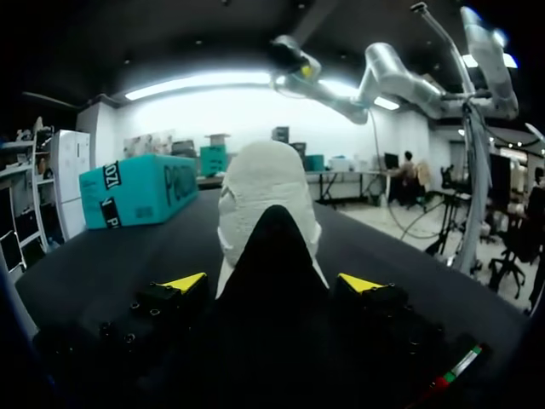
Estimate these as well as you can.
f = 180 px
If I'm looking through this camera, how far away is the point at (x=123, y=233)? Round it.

Maybe 11 in.

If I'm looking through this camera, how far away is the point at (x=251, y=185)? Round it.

Maybe 4 in.

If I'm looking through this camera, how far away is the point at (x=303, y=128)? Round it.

Maybe 125 in.

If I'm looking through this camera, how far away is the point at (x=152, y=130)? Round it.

Maybe 103 in.

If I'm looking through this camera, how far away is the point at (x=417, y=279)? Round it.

Maybe 5 in.

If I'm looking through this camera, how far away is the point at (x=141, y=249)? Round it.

Maybe 9 in.

